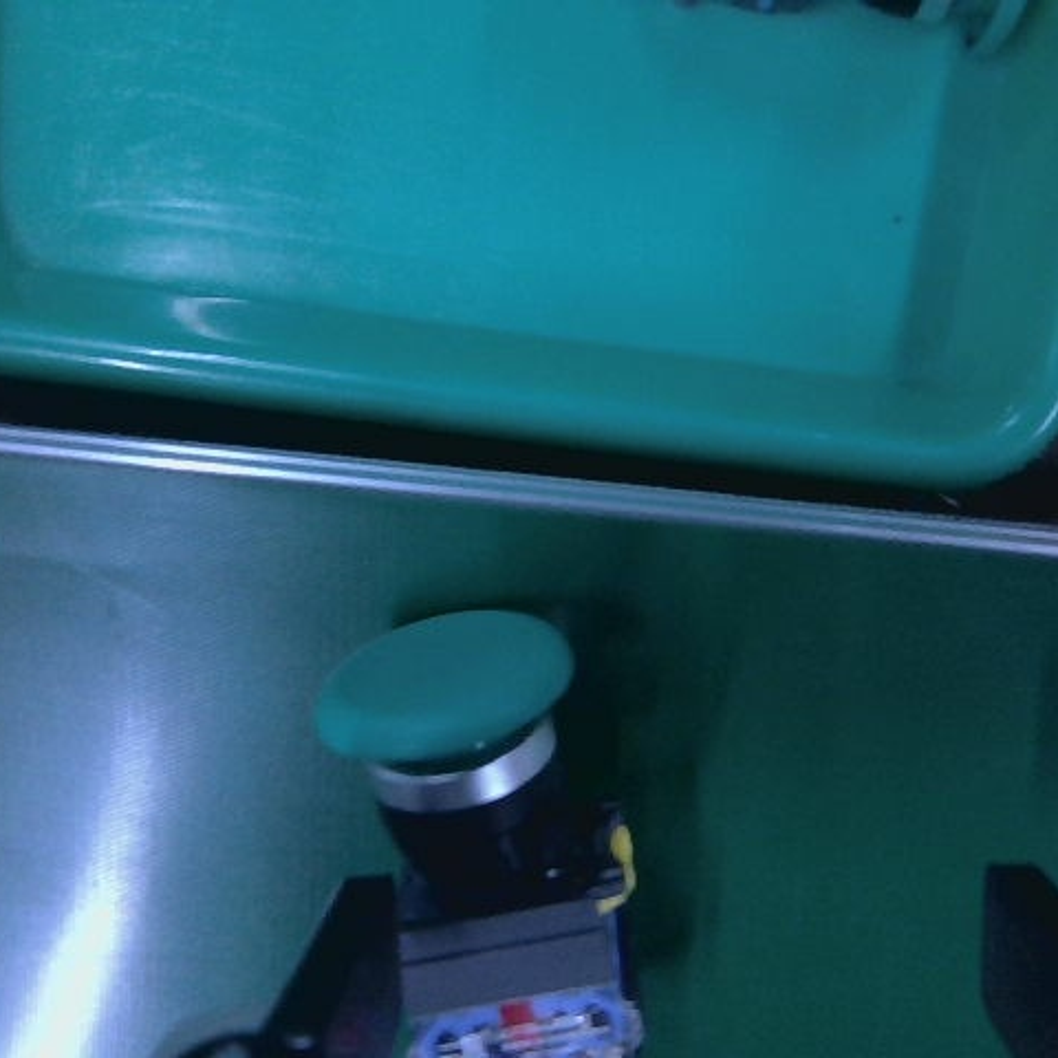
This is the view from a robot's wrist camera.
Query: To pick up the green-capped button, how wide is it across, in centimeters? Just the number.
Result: 3.9
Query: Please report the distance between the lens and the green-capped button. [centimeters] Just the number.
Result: 15.2
